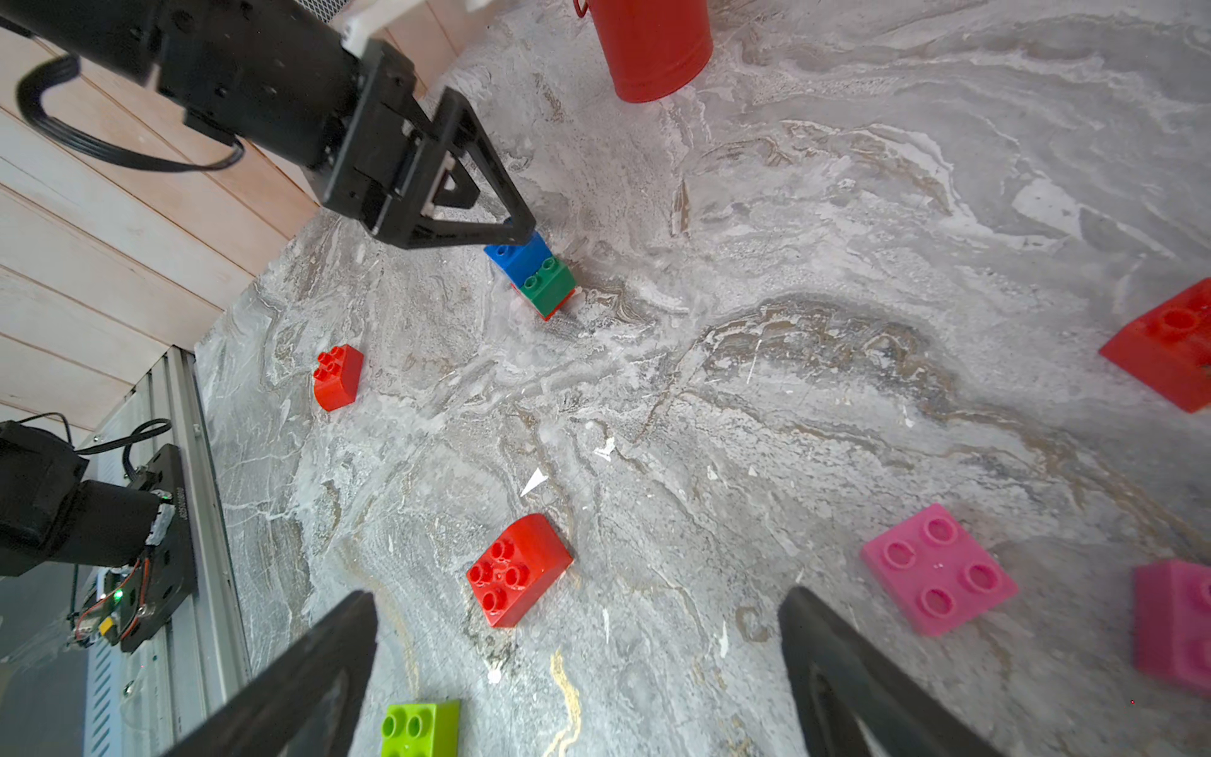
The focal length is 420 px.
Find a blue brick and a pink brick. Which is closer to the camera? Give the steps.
Blue brick: pixel (519, 261), depth ≈ 27.5 cm
Pink brick: pixel (943, 579), depth ≈ 15.1 cm
Depths: 15.1 < 27.5
Closer to the camera: pink brick
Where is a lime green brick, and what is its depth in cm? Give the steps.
Location: (418, 727)
Endpoints: (381, 728), (458, 728)
Apparent size = 458 − 381 = 77 px
Actual size ≈ 3.8 cm
Distance = focal length × actual size ÷ apparent size = 420 × 3.8 ÷ 77 = 20.7 cm
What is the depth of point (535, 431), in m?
0.280
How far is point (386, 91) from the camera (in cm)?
17.7
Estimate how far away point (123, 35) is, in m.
0.146
